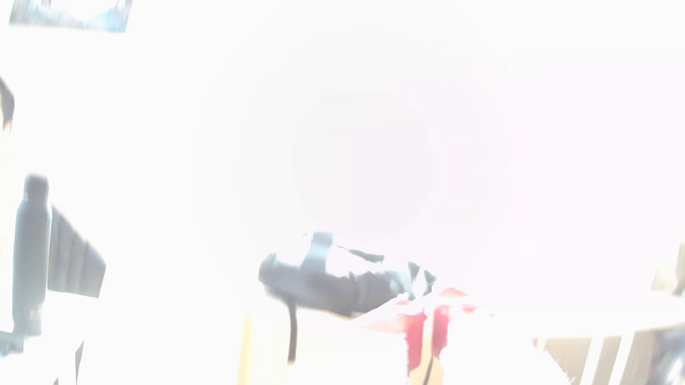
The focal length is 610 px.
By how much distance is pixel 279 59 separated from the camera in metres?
1.73

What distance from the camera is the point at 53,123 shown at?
163.4cm

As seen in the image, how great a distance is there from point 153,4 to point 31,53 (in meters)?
0.44

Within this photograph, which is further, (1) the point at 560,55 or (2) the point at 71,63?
(1) the point at 560,55

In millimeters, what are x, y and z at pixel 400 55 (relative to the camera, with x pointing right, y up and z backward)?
(171, 411, -1767)

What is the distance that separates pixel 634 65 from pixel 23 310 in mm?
1878

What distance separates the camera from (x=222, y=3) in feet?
5.63

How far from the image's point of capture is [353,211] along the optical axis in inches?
68.64

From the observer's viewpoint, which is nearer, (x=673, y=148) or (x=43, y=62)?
(x=43, y=62)

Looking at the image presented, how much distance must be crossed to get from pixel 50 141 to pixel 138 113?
12.09 inches

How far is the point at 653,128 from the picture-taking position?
178.1 centimetres

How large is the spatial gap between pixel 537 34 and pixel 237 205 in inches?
42.16

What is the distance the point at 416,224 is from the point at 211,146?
2.090 ft

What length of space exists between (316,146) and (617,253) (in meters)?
1.02

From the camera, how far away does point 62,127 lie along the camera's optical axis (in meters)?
1.64

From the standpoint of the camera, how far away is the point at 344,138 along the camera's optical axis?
5.734ft

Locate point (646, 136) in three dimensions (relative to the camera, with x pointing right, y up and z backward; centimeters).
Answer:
(100.5, 18.6, -178.2)

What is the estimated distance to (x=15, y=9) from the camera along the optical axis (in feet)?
5.30

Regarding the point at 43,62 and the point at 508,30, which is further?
the point at 508,30

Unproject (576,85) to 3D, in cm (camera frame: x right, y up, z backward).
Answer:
(74.3, 34.4, -178.8)

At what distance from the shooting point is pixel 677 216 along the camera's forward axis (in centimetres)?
177.6
